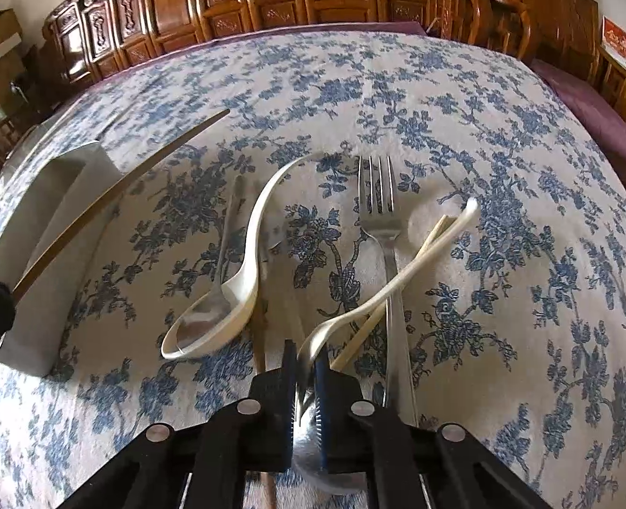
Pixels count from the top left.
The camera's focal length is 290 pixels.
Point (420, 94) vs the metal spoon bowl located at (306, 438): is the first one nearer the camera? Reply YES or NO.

NO

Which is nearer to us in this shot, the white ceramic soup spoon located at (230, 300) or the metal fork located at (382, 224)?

white ceramic soup spoon

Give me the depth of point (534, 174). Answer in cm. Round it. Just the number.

20

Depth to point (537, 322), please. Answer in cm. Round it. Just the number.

13

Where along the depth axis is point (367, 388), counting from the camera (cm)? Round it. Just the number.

13

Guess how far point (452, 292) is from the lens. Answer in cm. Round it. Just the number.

15

